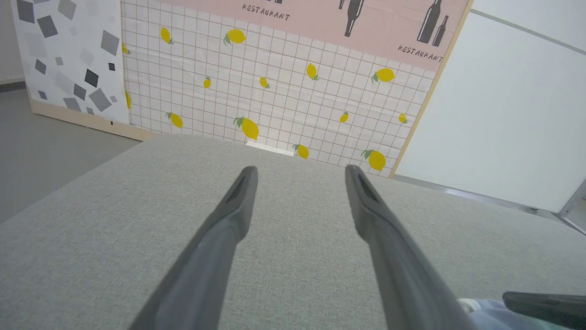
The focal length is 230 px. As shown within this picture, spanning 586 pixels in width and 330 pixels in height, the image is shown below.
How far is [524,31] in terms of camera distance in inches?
35.18

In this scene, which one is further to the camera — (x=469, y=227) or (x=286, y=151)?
(x=286, y=151)

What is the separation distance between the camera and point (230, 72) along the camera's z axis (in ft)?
2.997

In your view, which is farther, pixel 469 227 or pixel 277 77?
pixel 277 77

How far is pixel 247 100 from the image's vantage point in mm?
962

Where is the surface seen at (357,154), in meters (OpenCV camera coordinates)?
(0.297, -0.013, 1.017)

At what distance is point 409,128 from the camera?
94.3 centimetres

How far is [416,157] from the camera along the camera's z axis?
1179 mm

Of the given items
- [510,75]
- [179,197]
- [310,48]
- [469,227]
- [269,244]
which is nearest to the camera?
[269,244]

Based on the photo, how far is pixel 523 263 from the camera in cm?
32.4

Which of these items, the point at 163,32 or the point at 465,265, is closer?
the point at 465,265

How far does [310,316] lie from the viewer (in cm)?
20.6

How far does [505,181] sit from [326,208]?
1.420m

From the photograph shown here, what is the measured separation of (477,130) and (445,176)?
28.0 cm

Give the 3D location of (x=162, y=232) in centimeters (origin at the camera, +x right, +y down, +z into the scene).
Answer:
(-15.1, 8.7, 25.6)

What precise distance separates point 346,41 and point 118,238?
0.875 metres

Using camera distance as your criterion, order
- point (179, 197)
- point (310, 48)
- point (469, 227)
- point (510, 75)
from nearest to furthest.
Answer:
point (179, 197) → point (469, 227) → point (310, 48) → point (510, 75)

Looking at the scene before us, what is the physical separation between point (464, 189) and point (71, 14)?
207.2 cm

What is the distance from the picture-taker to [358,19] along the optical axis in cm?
79.0

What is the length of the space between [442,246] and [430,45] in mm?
780

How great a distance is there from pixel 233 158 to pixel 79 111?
1.181m

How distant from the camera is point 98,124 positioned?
111.1 cm

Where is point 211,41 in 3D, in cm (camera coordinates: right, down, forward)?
(-31.7, -45.7, 86.8)
